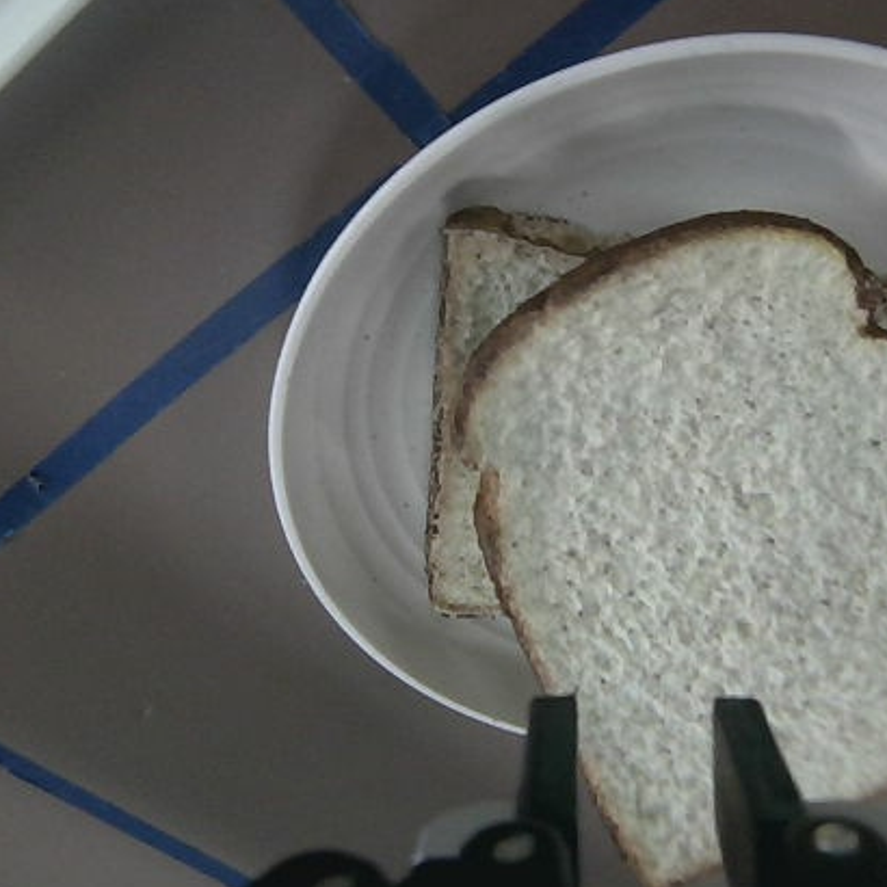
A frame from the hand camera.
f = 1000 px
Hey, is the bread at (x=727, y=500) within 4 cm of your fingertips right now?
no

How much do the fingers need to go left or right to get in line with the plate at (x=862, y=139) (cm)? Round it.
right 5 cm

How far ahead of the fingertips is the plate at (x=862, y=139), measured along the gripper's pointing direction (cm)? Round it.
approx. 5 cm

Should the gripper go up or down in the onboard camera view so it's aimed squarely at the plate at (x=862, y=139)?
up

